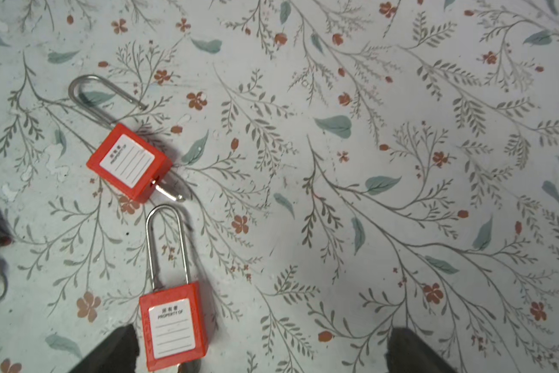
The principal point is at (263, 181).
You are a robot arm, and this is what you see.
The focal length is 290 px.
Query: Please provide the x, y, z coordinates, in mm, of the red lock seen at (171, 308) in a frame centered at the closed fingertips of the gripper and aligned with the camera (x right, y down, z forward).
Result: (-63, 32, 103)
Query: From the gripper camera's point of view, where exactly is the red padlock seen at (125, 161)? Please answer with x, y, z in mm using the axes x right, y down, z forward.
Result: (-101, -12, 212)
